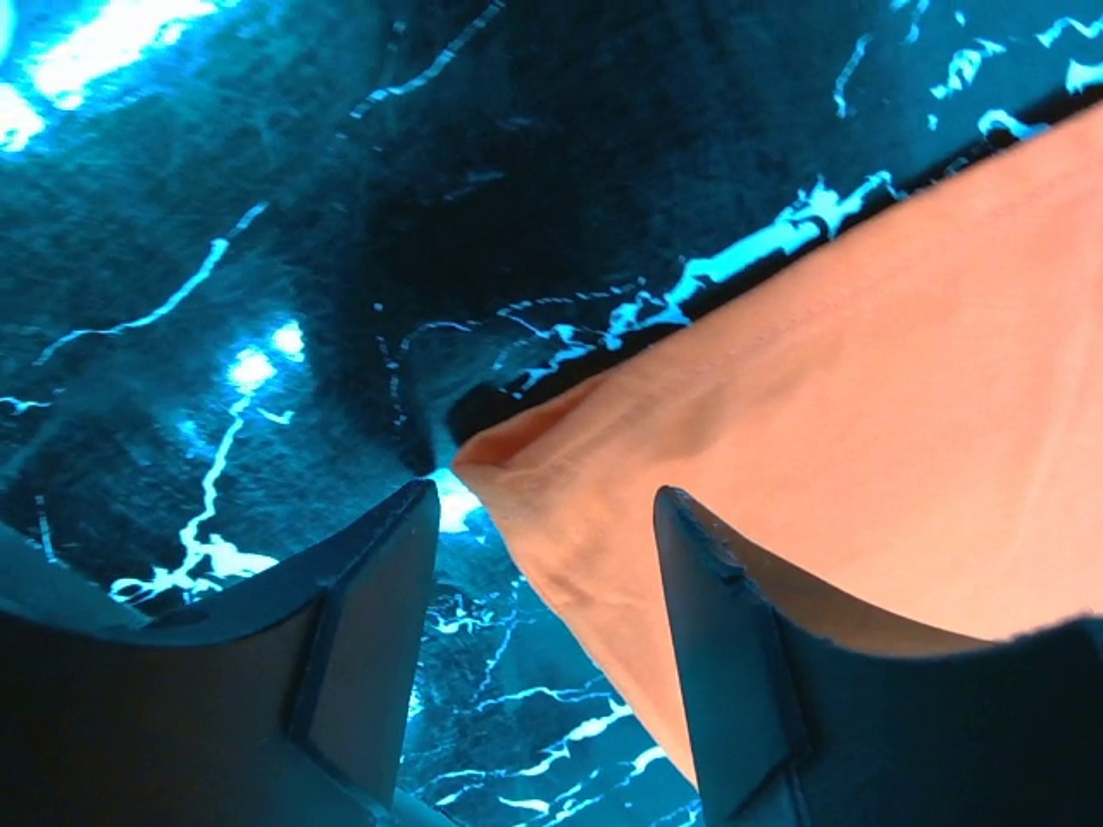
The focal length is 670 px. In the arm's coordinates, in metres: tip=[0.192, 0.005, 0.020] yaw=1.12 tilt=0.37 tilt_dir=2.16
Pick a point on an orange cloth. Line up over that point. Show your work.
Orange cloth: at (886, 412)
Where the gripper would land: (537, 477)
Gap right in the picture ≈ 0.090 m
Gap up in the picture ≈ 0.008 m
Picture right, in the arm's axes = (cos(yaw), sin(yaw)) = (cos(1.12), sin(1.12)) = (0.436, 0.900)
Picture up, in the arm's axes = (-sin(yaw), cos(yaw)) = (-0.900, 0.436)
Move = gap right * picture right + gap up * picture up = 0.090 * (0.436, 0.900) + 0.008 * (-0.900, 0.436) = (0.032, 0.084) m
Goal = tip + move = (0.192, 0.005) + (0.032, 0.084) = (0.224, 0.089) m
Length of the move = sqrt(0.032^2 + 0.084^2) = 0.090 m
Lined up to begin with (within 0.02 m)? 0.090 >= 0.02, so no
